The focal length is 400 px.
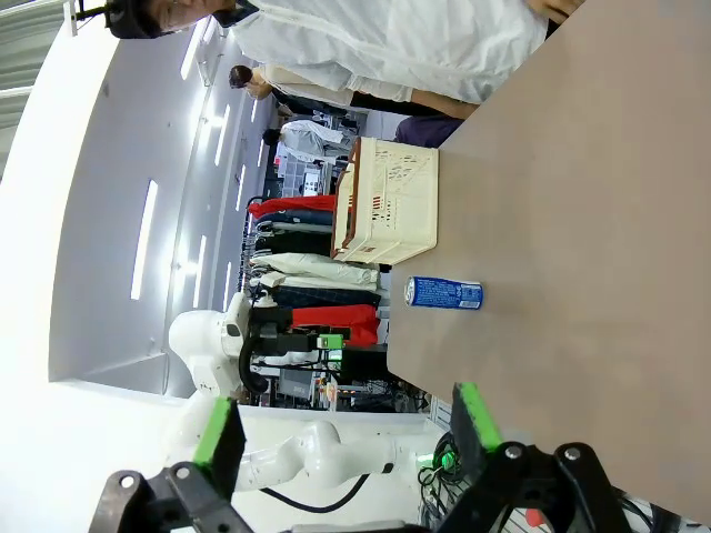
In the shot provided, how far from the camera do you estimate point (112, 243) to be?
2.683m

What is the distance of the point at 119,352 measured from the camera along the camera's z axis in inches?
116.91

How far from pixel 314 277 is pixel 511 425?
5.475 feet

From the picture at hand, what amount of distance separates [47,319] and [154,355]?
224.1cm

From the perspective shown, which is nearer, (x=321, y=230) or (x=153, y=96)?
(x=321, y=230)

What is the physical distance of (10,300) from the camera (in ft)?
5.738

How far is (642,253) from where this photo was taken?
0.334 metres

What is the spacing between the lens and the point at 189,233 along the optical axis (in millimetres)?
4848

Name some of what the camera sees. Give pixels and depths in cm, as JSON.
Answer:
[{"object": "basket", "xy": [393, 211], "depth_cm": 91.0}, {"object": "can", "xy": [444, 293], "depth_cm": 68.1}]

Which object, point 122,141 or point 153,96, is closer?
point 122,141

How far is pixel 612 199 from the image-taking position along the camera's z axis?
0.381 m

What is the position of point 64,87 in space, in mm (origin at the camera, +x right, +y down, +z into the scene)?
(-1797, -1157, 1801)

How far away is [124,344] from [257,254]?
1.868 meters

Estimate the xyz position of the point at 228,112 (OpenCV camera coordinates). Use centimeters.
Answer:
(-198.9, -251.8, 566.9)

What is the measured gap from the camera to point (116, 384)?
2915 millimetres

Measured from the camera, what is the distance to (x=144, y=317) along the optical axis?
140.77 inches

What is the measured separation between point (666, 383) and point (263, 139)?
23.063 feet

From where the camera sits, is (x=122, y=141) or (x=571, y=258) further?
(x=122, y=141)
